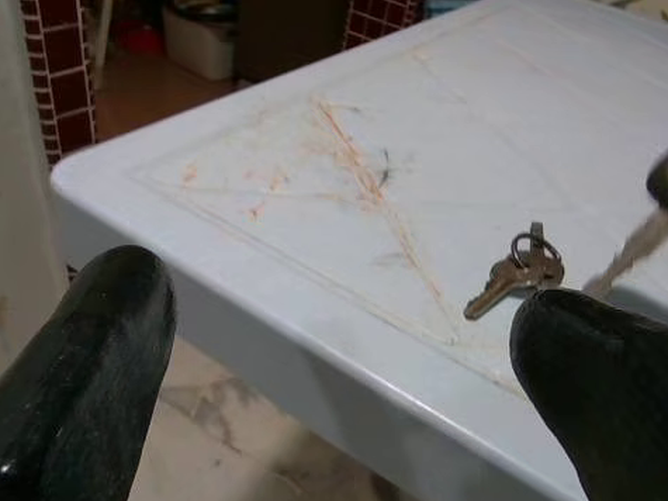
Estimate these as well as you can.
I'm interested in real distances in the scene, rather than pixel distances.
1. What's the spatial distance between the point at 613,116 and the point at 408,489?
They're about 357 mm apart.
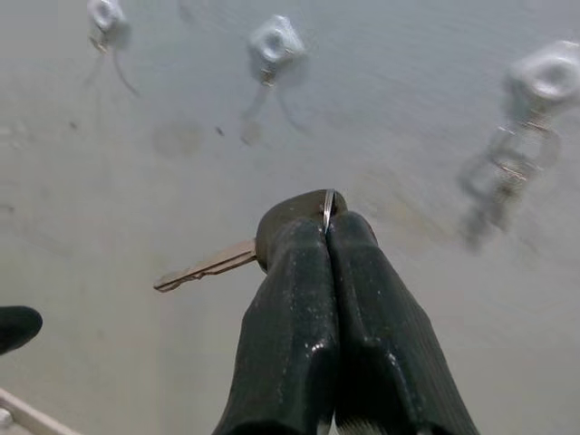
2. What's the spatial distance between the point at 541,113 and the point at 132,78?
They're about 416 mm apart.
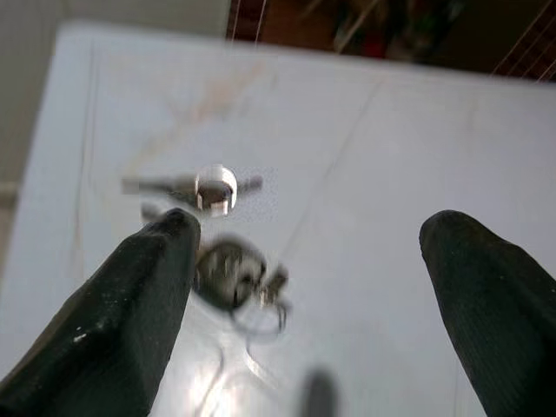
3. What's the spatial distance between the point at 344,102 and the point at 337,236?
They're about 162 mm apart.
